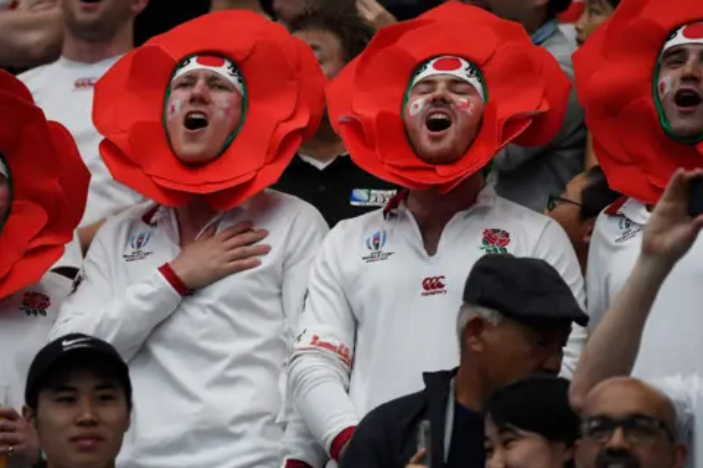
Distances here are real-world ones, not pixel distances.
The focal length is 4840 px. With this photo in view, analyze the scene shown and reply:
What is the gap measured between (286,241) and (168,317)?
50 cm

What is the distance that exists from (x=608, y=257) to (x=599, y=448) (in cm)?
363

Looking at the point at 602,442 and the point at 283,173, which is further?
the point at 283,173

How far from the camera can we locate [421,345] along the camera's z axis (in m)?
14.6

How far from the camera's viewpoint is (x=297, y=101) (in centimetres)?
1631

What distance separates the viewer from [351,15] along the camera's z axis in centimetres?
1828

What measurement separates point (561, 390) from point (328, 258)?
10.2ft

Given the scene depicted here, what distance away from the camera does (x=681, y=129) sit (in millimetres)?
15156

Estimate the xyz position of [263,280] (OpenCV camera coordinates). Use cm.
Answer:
(-28, 15, 1559)

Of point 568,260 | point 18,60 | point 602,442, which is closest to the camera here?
point 602,442

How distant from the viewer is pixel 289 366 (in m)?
14.8

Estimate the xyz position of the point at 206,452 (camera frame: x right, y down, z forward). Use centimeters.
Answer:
(-45, 68, 1509)

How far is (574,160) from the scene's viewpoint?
1746 cm

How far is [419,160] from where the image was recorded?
15220mm

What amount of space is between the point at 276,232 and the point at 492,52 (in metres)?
0.93

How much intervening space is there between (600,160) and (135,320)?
1.56 metres

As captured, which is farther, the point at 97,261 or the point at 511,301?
the point at 97,261

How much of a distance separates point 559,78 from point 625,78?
1.01 ft

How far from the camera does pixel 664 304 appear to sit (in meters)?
14.4

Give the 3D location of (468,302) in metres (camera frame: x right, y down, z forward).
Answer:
(0.32, 0.19, 13.04)

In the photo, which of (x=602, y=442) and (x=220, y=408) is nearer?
(x=602, y=442)

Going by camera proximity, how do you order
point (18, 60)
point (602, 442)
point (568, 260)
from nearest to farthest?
point (602, 442), point (568, 260), point (18, 60)

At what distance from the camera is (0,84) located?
16363 millimetres
